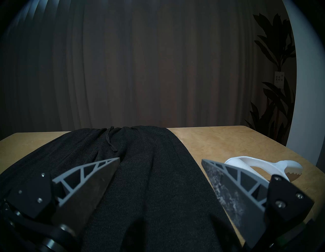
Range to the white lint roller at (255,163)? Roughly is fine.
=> The depth is 0.21 m.
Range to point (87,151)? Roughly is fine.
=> The depth is 0.32 m.
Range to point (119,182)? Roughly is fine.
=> The depth is 0.21 m.
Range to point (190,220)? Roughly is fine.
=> The depth is 0.14 m.
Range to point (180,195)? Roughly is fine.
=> The depth is 0.18 m.
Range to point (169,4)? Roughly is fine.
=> The depth is 0.88 m.
